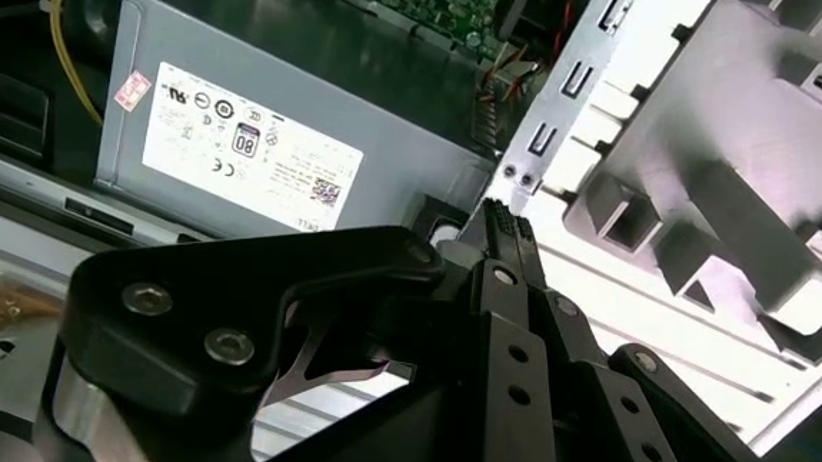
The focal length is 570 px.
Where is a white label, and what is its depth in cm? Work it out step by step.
Location: (215, 140)
Opposite edges: (152, 112), (346, 196)
Apparent size = √((346 − 152)² + (196 − 112)²) = 211 px
Real size ≈ 7.7 cm
Distance = focal length × real size ÷ apparent size = 570 × 7.7 ÷ 211 = 20.8 cm
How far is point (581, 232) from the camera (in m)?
0.393
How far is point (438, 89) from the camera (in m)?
0.259
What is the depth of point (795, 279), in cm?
24.7
